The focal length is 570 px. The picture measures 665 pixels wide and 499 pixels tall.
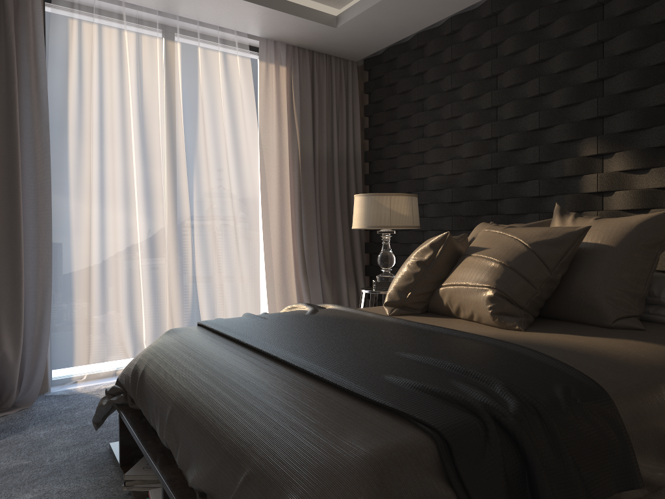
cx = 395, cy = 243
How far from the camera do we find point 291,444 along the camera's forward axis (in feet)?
4.10

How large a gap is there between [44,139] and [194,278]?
1.28 m

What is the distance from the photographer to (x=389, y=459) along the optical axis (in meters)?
1.11

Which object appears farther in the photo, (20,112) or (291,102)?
(291,102)

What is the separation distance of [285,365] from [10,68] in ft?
9.14

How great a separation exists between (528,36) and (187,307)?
292cm

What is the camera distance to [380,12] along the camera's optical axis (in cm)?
393

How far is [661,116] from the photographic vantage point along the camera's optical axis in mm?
2761

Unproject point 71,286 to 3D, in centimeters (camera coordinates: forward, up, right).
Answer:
(356, -27, -202)

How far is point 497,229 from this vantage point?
8.16 ft

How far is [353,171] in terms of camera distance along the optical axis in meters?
5.01

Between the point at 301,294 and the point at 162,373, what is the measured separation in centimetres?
262

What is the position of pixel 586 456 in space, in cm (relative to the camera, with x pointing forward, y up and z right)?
(136, -51, 45)

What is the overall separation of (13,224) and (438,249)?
246 centimetres

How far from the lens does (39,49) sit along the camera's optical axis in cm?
342

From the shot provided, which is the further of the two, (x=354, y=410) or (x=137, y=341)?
(x=137, y=341)

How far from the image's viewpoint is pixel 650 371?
170 centimetres

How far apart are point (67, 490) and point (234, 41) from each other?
3.23 metres

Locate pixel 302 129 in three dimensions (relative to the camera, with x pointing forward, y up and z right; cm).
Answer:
(471, 94, -76)

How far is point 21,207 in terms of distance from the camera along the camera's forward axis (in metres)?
3.26

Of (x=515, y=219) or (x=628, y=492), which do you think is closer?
(x=628, y=492)

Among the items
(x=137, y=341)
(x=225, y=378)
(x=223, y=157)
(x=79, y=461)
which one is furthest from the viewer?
(x=223, y=157)

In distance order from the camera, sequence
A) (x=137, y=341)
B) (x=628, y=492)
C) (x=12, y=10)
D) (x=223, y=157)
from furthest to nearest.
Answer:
(x=223, y=157)
(x=137, y=341)
(x=12, y=10)
(x=628, y=492)
